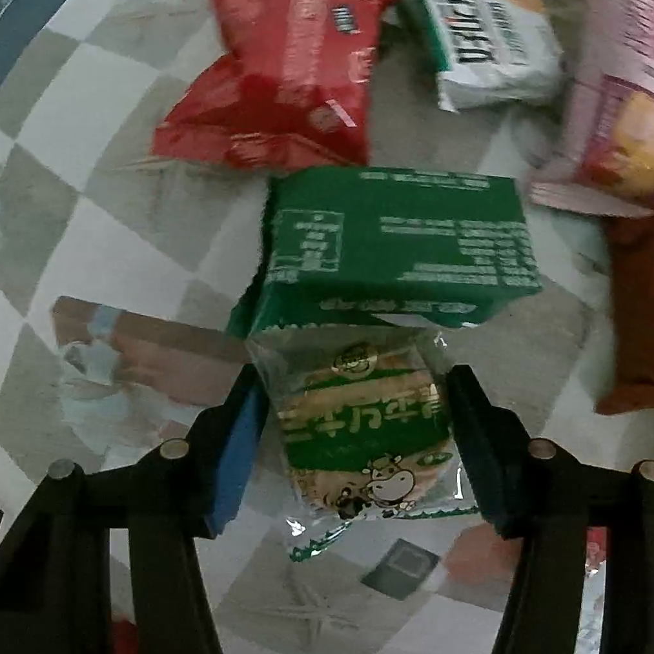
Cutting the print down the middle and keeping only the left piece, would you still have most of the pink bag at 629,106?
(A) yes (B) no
B
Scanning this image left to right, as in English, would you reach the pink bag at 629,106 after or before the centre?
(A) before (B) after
B
